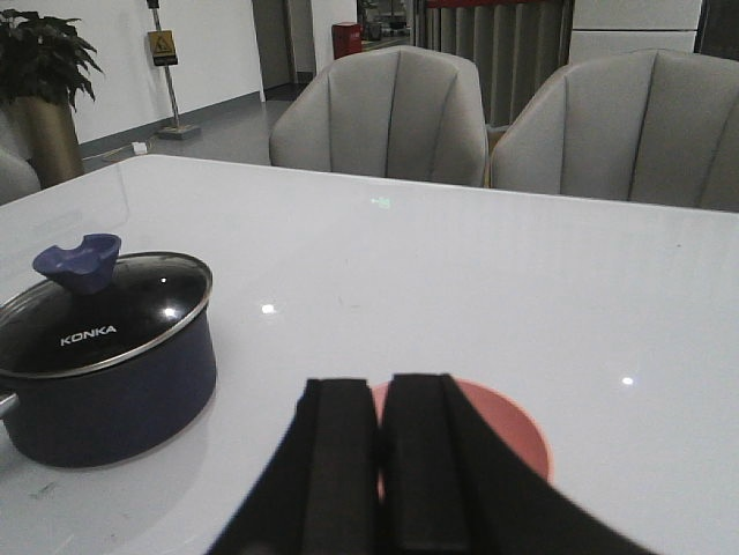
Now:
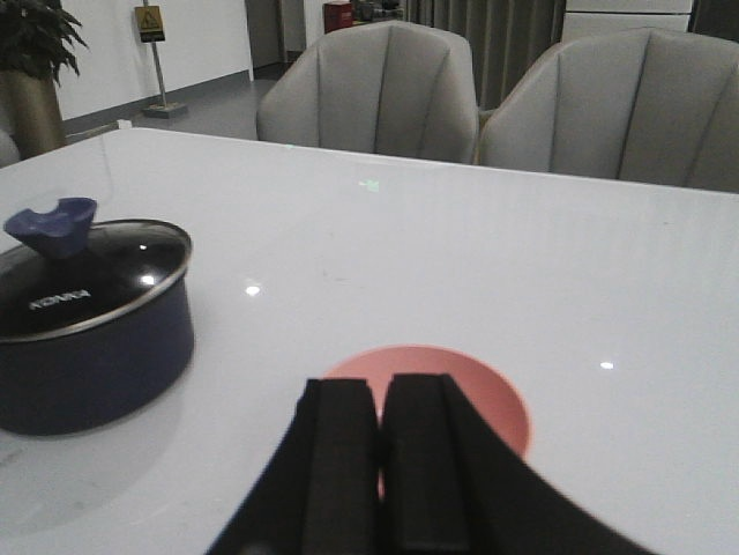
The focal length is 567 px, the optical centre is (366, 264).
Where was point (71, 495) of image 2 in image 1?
[100, 527]
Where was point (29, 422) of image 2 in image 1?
[58, 454]
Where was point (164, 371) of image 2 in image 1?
[187, 403]
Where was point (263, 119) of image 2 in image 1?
[276, 144]
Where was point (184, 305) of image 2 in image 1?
[206, 336]
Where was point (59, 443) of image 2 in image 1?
[87, 474]
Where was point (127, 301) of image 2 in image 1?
[153, 336]
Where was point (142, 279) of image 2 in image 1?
[166, 313]
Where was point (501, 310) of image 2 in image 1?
[515, 336]
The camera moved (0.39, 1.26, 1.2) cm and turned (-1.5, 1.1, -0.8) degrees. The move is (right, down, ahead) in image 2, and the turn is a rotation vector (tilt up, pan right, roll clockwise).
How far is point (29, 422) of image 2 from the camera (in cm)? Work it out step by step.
Match in image 1: (58, 454)
Lens distortion: small
Without the rotation = (58, 454) rotated by (1.5, -1.1, 0.8) degrees = (44, 435)
Disparity in x = 44 - 29 = 15 px
Pixels from centre = 44 - 366 = -322 px
Depth = (focal length · move right - pixels from centre · move ahead) / disparity = (567 · 0.39 - (-322) · 1.2) / 15 = (221.13 - (-386.4)) / 15 = 607.53 / 15 = 40.5 cm
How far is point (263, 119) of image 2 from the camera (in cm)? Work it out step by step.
Match in image 1: (276, 144)
Lens distortion: small
Without the rotation = (276, 144) rotated by (1.5, -1.1, 0.8) degrees = (266, 127)
Disparity in y = 127 - 119 = 8 px, too small to triangulate
Depth ≈ 122.1 cm
